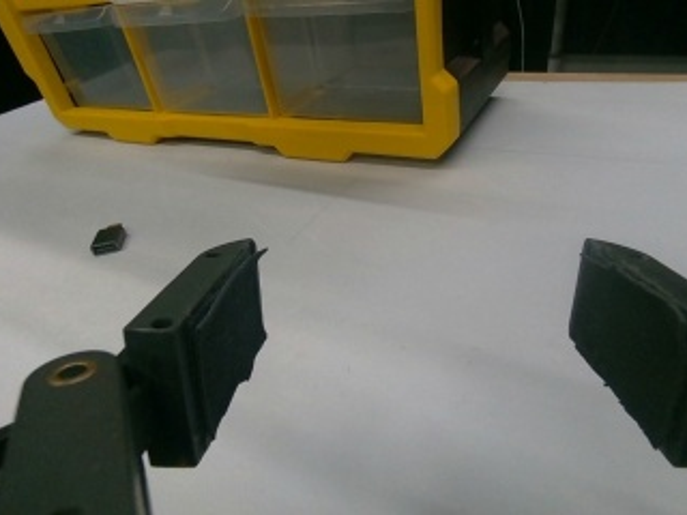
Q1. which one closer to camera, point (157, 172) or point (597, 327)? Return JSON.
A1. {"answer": "point (597, 327)"}

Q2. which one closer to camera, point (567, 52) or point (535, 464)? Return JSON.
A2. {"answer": "point (535, 464)"}

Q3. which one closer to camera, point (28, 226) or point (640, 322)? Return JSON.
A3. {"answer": "point (640, 322)"}

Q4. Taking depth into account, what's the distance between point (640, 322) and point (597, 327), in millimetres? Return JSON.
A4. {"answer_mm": 12}

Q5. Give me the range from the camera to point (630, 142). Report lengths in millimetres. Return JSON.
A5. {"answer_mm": 282}

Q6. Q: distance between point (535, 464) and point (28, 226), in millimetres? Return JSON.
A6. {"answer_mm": 330}

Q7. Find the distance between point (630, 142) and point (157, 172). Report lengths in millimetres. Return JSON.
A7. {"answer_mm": 329}

